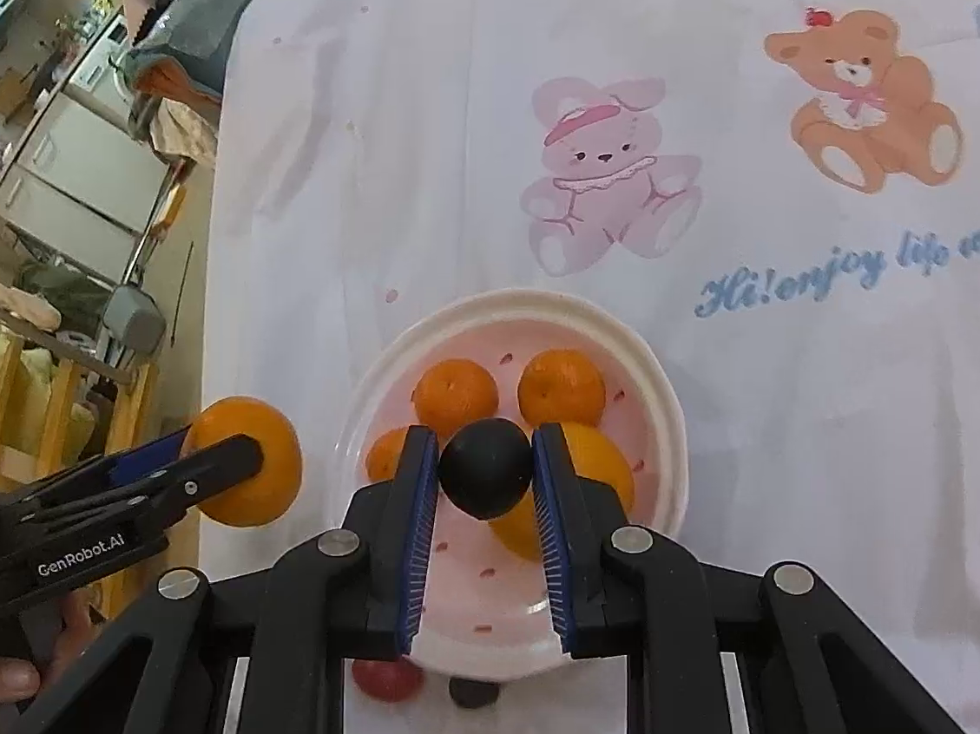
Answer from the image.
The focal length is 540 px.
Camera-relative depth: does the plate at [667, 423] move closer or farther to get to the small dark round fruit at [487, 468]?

closer

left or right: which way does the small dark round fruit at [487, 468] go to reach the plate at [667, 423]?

right

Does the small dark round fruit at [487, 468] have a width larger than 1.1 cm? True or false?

True

